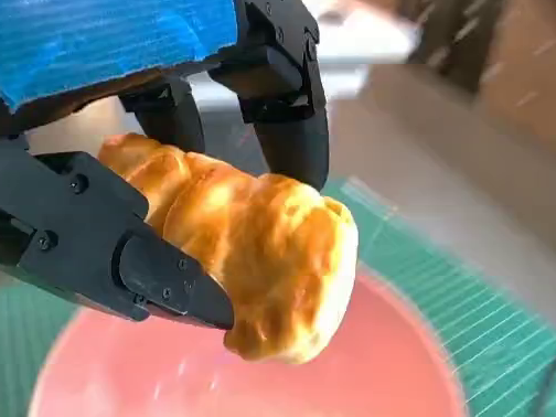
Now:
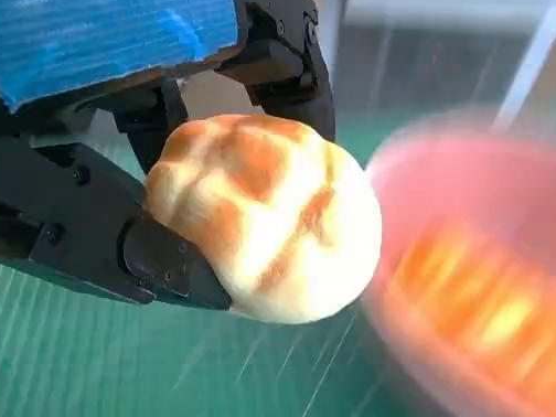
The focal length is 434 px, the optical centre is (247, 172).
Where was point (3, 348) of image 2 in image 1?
out of view
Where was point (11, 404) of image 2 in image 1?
out of view
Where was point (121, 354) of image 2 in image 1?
out of view
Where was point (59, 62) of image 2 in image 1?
on the gripper
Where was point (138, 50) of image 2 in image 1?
on the gripper
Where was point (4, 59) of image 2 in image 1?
on the gripper
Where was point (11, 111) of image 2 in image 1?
on the gripper
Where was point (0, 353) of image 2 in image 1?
out of view
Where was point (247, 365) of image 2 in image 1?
out of view
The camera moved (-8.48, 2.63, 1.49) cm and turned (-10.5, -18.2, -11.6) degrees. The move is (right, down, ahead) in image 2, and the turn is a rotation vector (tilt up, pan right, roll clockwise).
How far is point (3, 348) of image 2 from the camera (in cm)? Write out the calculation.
In image 1: out of view, so can't triangulate
Estimated depth ≈ 26.5 cm
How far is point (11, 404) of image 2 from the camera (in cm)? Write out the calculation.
In image 1: out of view, so can't triangulate
Estimated depth ≈ 24.1 cm
